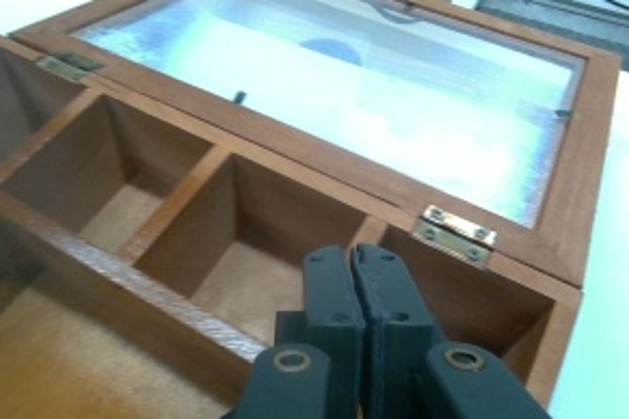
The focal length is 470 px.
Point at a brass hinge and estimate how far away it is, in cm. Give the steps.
Pixel: (461, 238)
Edges: (420, 220), (491, 252)
Size in the image = sqrt((491 - 420)**2 + (252 - 220)**2) = 78 px
Actual size ~ 2.5 cm
Depth = focal length * actual size / size in the image = 470 * 2.5 / 78 = 15.1 cm
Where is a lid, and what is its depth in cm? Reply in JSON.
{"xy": [448, 104], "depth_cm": 24.9}
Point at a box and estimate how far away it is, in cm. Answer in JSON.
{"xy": [91, 210], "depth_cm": 21.2}
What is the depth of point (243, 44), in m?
0.275
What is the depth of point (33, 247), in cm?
17.5
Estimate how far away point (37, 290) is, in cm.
19.7
